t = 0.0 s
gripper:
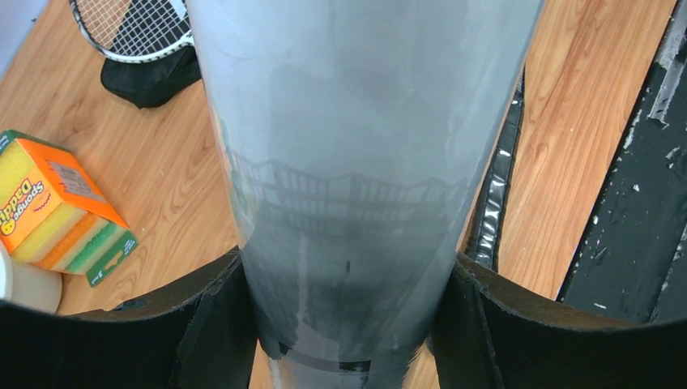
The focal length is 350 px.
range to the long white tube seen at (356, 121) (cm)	5.6
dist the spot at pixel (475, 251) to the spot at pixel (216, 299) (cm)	25.0
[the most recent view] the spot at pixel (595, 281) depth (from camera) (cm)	28.9
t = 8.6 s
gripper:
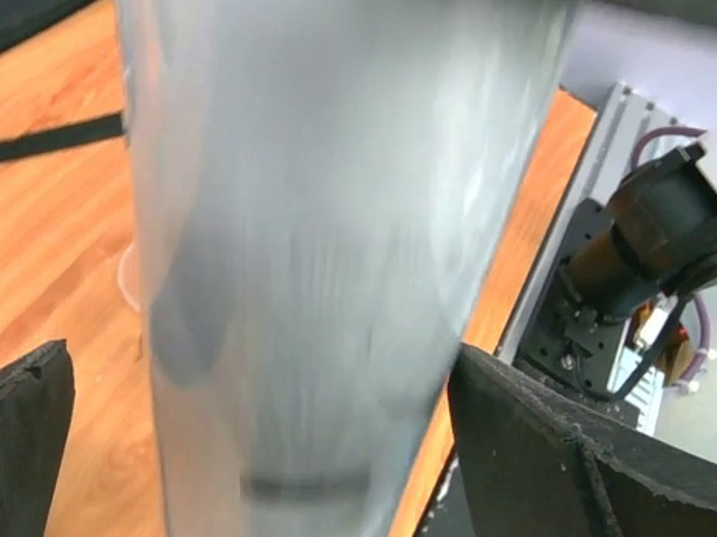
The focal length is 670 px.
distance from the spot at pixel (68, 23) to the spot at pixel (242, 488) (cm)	49.8
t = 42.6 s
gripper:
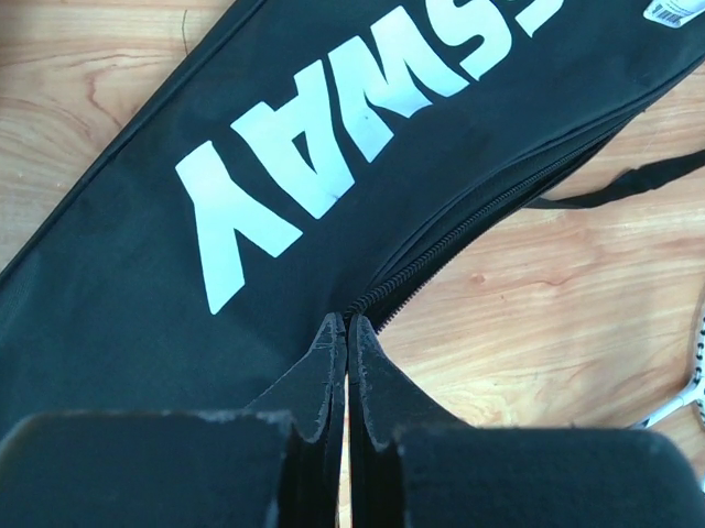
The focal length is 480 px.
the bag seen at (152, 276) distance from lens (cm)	19.7
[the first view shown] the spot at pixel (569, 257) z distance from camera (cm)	29.8
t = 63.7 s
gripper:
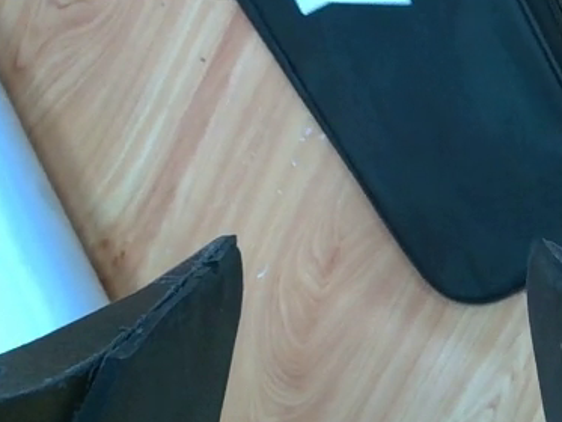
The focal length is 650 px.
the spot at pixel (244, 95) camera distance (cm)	31.8
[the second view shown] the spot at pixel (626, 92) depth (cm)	78.2
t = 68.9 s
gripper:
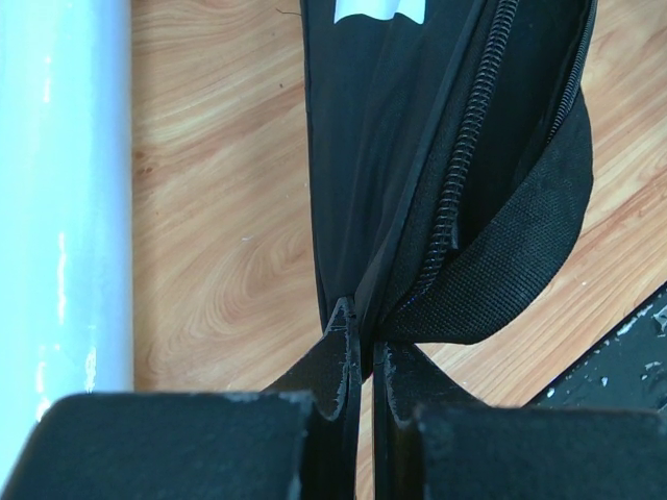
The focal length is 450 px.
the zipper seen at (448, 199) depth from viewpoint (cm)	10.5
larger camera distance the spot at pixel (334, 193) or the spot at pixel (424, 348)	spot at pixel (424, 348)
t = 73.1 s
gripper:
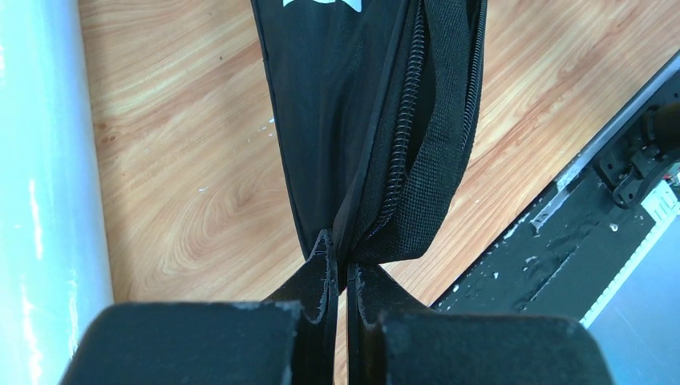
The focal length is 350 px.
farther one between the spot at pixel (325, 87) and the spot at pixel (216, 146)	spot at pixel (216, 146)
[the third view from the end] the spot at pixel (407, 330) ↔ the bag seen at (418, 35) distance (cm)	12.6
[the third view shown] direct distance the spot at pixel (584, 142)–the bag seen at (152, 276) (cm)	22.9
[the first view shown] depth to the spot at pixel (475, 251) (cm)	29.2
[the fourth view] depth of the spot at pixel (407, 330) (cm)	28.2
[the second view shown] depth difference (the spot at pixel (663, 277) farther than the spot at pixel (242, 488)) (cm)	37.1
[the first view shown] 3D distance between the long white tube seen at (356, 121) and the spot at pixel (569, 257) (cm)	31.3
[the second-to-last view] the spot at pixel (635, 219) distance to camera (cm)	33.2
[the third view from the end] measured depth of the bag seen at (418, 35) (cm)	25.5
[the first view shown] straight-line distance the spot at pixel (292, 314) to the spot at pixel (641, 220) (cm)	33.0
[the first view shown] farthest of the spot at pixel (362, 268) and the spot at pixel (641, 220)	spot at pixel (641, 220)
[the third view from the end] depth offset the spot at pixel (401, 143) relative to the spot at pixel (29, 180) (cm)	-6.1
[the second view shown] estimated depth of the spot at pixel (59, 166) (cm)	44.3
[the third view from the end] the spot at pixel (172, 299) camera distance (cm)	10.9
